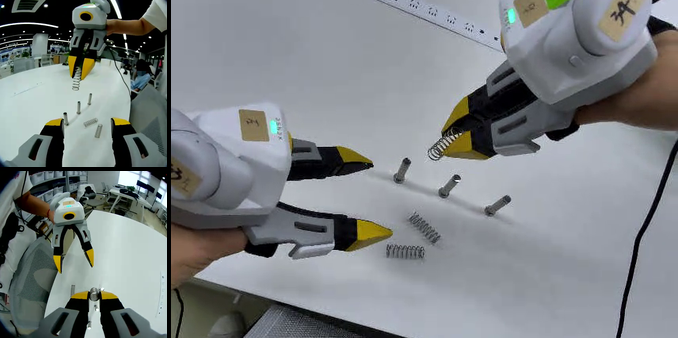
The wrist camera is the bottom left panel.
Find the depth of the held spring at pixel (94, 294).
0.102 m.
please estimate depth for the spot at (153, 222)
1.686 m.
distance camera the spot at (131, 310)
0.042 m.
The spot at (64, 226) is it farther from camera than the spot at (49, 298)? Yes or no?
No.
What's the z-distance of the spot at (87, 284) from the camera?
0.291 m.
